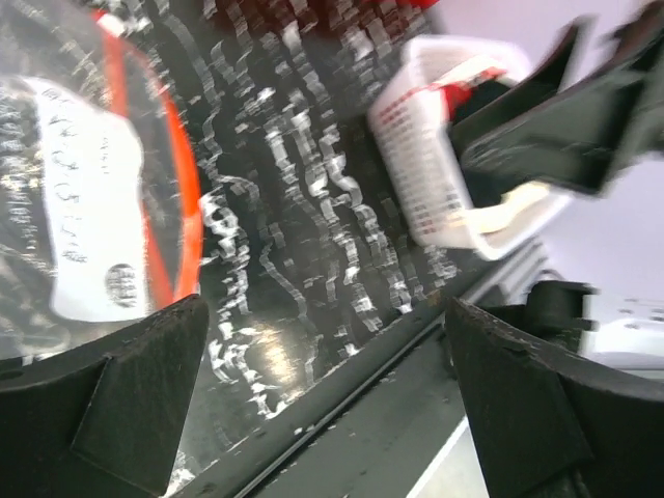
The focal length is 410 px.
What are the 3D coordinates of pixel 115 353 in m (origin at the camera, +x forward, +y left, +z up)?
(0.093, 0.050, -0.023)

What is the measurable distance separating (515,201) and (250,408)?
1.465ft

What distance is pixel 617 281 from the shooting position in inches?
28.79

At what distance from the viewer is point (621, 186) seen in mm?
674

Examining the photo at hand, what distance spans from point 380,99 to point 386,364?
318 millimetres

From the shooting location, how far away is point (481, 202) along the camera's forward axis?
0.49 metres

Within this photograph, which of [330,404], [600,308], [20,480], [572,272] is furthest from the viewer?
[572,272]

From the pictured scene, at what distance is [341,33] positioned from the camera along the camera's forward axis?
0.53 metres

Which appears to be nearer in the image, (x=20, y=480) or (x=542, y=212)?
(x=20, y=480)

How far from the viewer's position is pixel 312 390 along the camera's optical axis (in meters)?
0.39

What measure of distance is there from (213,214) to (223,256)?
3.9cm

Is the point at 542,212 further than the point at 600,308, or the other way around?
the point at 542,212

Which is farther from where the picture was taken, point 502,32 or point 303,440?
point 502,32

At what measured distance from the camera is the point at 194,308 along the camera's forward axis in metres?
0.14

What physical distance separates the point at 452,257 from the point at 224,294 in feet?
1.18

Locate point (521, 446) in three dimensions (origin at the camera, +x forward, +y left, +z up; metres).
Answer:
(0.099, -0.046, -0.048)

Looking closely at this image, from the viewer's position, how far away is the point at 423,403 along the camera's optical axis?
0.48 metres

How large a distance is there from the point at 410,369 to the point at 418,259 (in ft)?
0.47

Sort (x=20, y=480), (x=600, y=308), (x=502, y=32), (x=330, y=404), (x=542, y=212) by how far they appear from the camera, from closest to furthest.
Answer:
1. (x=20, y=480)
2. (x=330, y=404)
3. (x=600, y=308)
4. (x=542, y=212)
5. (x=502, y=32)

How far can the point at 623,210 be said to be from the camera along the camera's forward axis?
685 mm

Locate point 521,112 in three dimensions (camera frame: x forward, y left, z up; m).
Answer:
(0.308, -0.144, 0.108)

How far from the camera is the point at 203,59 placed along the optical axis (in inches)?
15.02

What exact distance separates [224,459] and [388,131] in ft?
1.30
